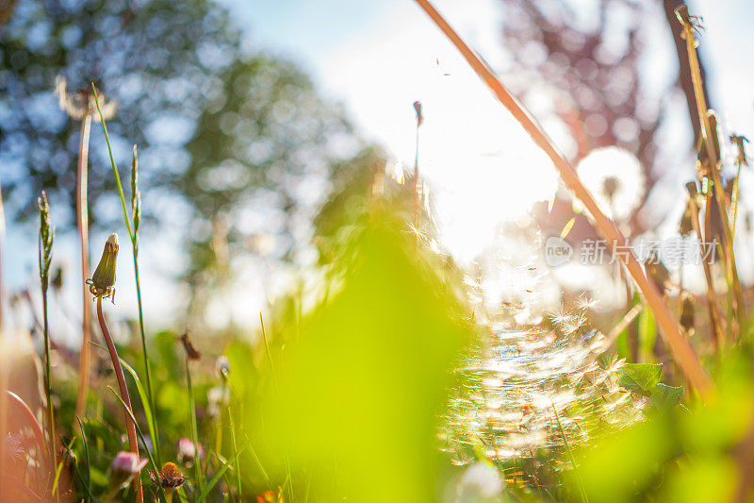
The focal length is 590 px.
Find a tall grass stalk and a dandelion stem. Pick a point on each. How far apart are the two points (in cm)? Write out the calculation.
Tall grass stalk: pixel (134, 251), depth: about 22.6 cm
Dandelion stem: pixel (713, 161), depth: about 25.8 cm
Offset across the image: about 24.4 cm
Depth offset = 25.8 - 22.6 = 3.2 cm
Total distance = sqrt(offset across the image^2 + depth offset^2) = sqrt(24.4^2 + 3.2^2) = 24.6 cm
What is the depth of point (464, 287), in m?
0.231
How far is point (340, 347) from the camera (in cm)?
21.8
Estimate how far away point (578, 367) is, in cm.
23.2
